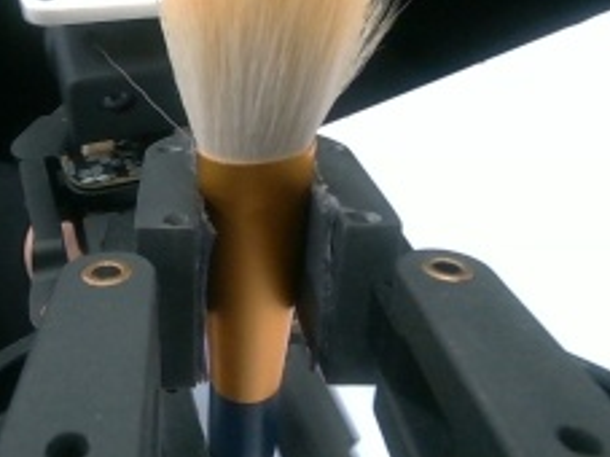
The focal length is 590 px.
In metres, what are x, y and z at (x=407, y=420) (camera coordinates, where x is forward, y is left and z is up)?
(0.078, -0.012, -0.024)

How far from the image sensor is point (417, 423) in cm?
7.5

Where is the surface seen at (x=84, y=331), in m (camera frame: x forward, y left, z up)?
(0.062, 0.024, -0.012)

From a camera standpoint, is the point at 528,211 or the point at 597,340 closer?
the point at 597,340

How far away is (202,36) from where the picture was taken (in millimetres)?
77

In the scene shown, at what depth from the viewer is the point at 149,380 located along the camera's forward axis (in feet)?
0.190

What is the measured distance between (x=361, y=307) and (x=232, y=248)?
0.88 inches

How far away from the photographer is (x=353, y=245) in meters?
0.084

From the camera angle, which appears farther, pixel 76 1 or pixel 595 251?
pixel 595 251

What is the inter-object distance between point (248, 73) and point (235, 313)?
0.137ft

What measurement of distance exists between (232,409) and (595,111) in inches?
15.17

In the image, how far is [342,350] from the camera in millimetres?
90

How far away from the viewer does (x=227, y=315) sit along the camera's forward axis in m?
0.101

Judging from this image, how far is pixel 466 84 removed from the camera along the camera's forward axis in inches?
19.68

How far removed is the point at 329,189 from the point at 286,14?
0.027m

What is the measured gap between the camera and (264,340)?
0.341ft

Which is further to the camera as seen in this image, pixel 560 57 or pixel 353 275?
pixel 560 57
